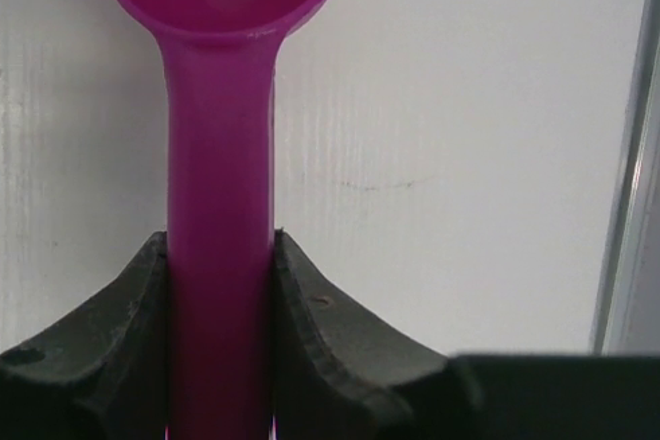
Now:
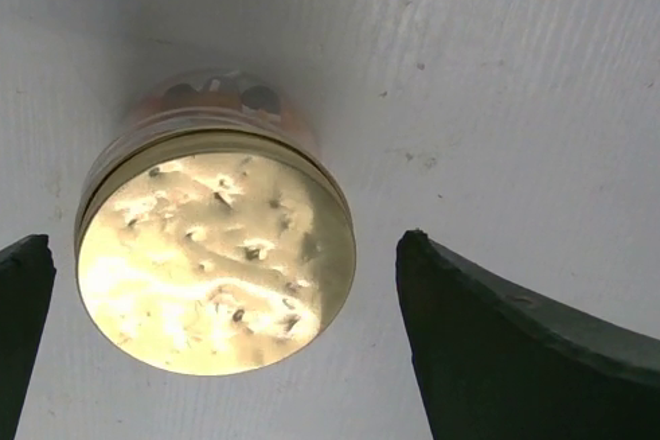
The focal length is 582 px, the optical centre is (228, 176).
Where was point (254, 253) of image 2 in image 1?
out of view
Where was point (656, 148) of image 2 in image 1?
out of view
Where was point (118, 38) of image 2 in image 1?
out of view
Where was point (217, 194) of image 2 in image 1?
out of view
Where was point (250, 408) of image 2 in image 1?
out of view
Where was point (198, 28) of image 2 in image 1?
out of view
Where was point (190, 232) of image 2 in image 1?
out of view
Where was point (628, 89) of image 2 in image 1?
out of view
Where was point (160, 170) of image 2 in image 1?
out of view
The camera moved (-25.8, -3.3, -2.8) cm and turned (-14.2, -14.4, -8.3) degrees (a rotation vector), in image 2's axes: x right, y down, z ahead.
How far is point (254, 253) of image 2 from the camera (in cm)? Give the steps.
In image 1: out of view, so can't triangulate
Estimated depth ≈ 17.9 cm
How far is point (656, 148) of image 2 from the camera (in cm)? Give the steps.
In image 1: out of view, so can't triangulate
Estimated depth ≈ 23.0 cm
